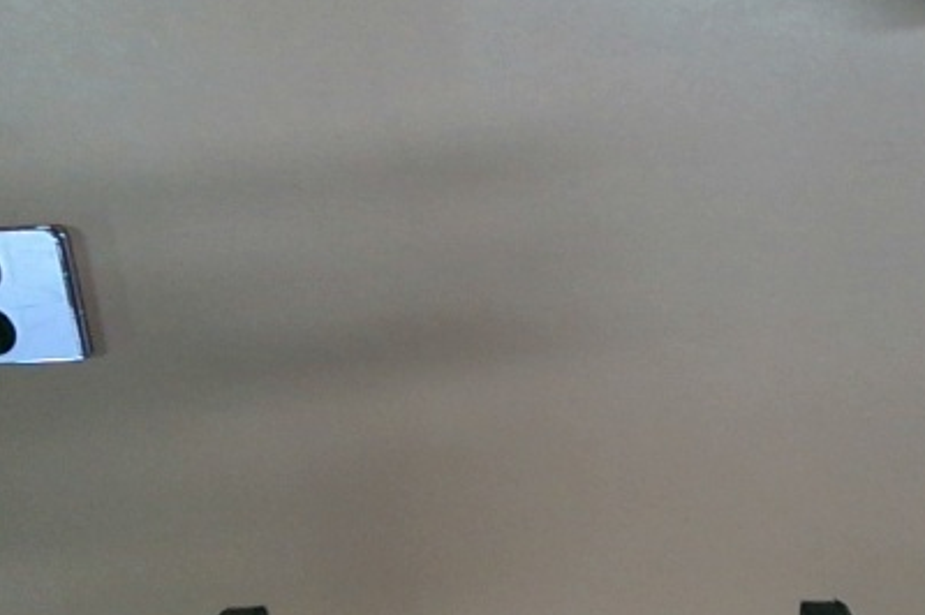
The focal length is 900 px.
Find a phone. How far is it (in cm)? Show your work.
Pixel: (5, 276)
Edge pixels: (0, 229), (27, 363)
Apparent size = √((27 - 0)² + (363 - 229)²) = 137 px
Real size ≈ 8.5 cm
Distance = focal length · real size / apparent size = 900 · 8.5 / 137 = 55.8 cm
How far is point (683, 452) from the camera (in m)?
0.59
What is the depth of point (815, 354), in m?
0.57
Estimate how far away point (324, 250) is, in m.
0.56
